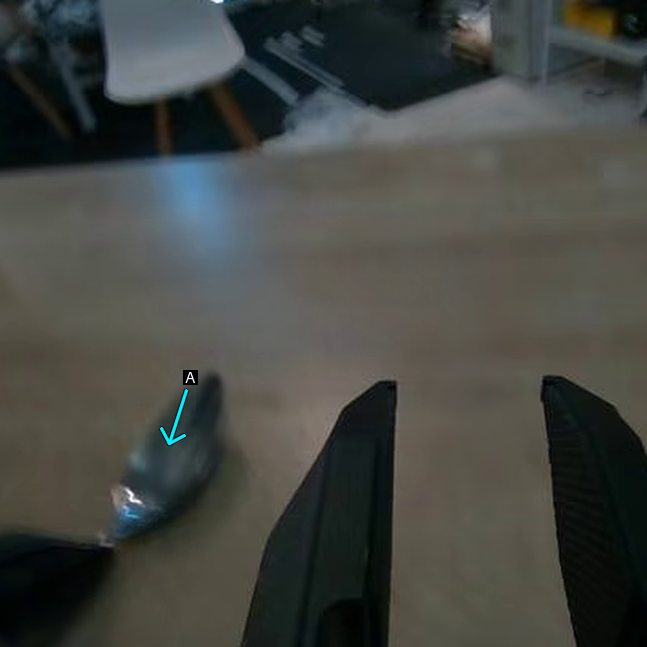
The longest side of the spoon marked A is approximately 2.5 inches.
